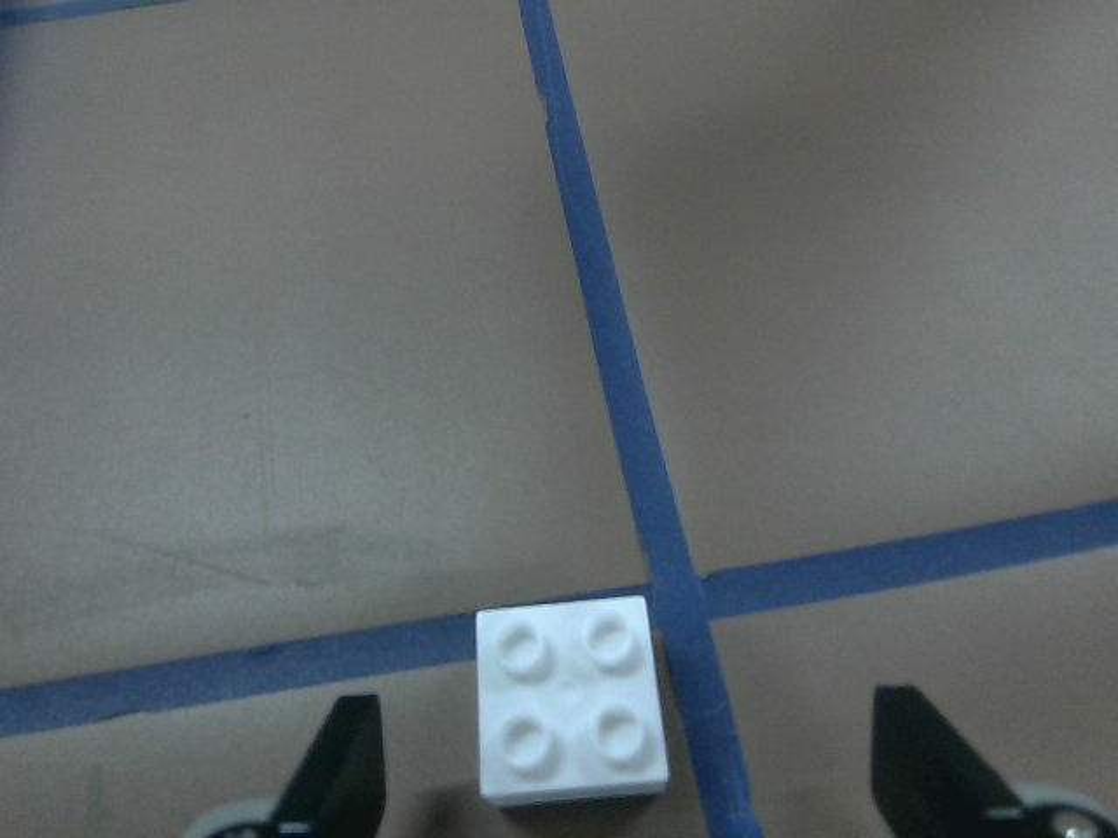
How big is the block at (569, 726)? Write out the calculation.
Real size ≈ 3.3 cm
Edge pixels: (559, 604), (576, 799)
Size in the image = sqrt((576 - 559)^2 + (799 - 604)^2) = 196 px
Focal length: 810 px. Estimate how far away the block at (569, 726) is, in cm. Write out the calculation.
Depth = focal length * real size / size in the image = 810 * 3.3 / 196 = 13.6 cm
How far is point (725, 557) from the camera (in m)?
0.177
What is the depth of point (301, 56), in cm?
26.9
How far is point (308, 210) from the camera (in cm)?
23.4
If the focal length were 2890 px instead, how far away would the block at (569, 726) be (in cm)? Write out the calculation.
Depth = focal length * real size / size in the image = 2890 * 3.3 / 196 = 48.7 cm
